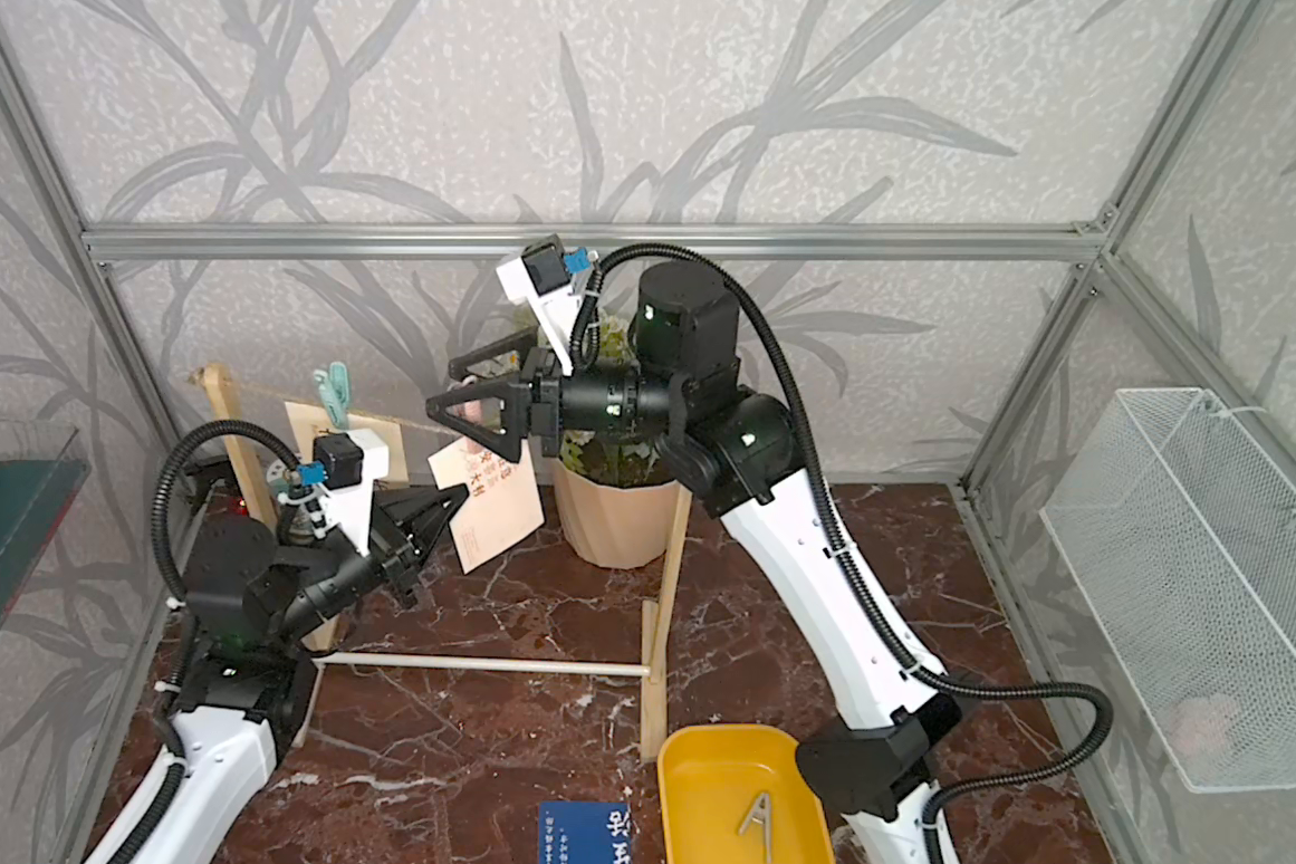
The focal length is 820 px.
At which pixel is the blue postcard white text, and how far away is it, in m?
(585, 850), 0.879 m
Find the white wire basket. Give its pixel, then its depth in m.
(1283, 656), 0.616 m
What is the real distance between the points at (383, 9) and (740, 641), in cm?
80.1
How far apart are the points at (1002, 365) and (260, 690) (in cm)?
104.6
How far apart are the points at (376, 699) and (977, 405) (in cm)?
92.9
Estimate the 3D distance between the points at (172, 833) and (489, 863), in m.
0.459
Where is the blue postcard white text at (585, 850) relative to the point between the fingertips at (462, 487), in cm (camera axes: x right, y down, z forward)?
11.2, 37.3, 19.0
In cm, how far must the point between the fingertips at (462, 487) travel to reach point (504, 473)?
4.2
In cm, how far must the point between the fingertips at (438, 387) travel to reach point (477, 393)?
6.5
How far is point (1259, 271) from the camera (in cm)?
78.5
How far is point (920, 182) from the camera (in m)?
0.937
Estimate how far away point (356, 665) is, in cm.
102.8
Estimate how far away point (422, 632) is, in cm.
106.5
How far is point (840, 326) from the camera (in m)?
1.074
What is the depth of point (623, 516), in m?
1.017
